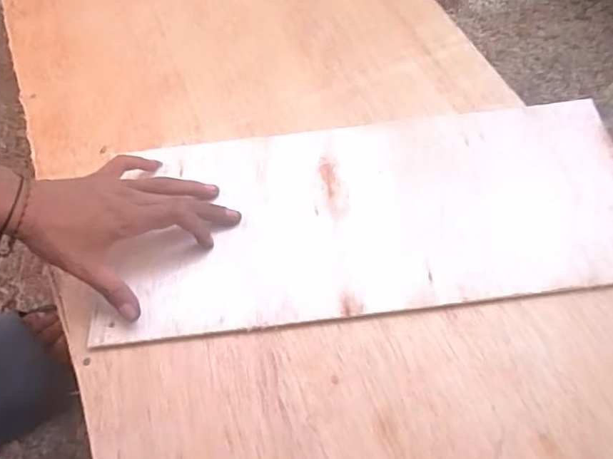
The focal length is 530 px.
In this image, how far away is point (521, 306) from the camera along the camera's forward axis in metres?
0.447

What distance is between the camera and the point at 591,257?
1.504 feet

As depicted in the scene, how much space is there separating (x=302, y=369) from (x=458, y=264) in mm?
165

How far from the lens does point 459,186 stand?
502mm

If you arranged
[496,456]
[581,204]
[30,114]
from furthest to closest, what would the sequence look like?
[30,114], [581,204], [496,456]

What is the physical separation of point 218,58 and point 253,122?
11.3cm

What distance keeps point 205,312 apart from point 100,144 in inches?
9.39

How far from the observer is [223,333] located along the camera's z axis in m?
0.456

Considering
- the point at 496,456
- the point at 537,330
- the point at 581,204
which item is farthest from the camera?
the point at 581,204

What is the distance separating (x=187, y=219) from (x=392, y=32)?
350mm

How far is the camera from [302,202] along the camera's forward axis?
51.3 cm

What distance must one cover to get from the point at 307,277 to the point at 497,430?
0.198 meters

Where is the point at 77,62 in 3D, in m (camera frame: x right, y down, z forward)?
(-0.273, -0.200, 0.641)

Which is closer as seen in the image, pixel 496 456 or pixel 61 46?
pixel 496 456

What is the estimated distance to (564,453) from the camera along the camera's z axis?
0.390 meters

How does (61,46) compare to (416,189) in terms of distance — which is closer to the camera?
(416,189)

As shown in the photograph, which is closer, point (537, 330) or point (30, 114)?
point (537, 330)

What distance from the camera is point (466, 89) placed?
577 mm

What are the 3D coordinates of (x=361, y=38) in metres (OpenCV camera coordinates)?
(0.066, -0.230, 0.631)

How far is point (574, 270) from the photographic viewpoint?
0.455 m

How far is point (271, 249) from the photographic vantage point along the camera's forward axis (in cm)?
48.9

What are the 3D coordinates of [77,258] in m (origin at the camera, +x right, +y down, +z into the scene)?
(-0.186, 0.023, 0.437)

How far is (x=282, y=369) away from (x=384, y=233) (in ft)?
0.507
